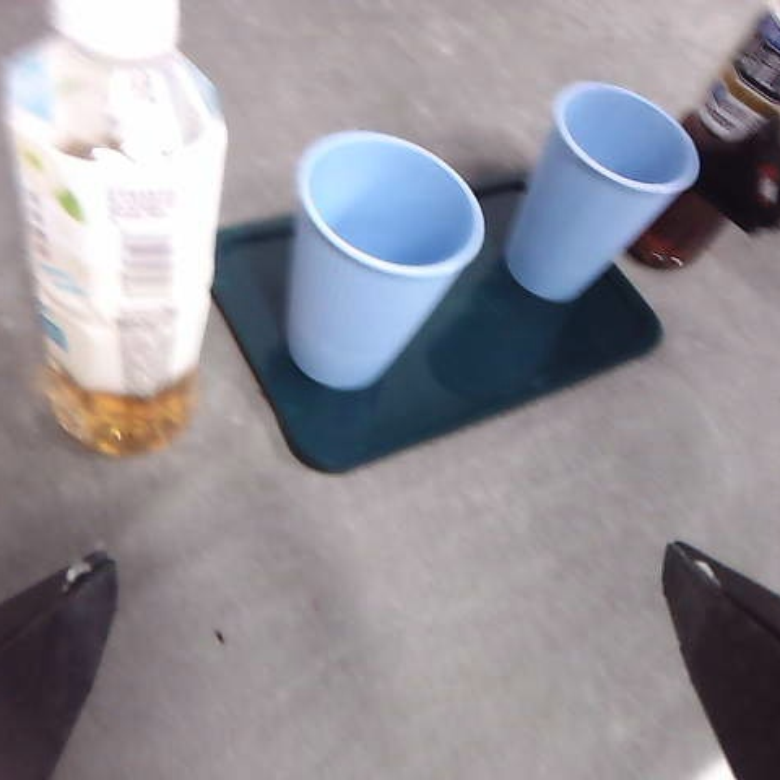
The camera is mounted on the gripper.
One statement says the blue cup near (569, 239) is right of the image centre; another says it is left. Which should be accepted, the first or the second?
the first
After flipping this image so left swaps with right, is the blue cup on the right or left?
left
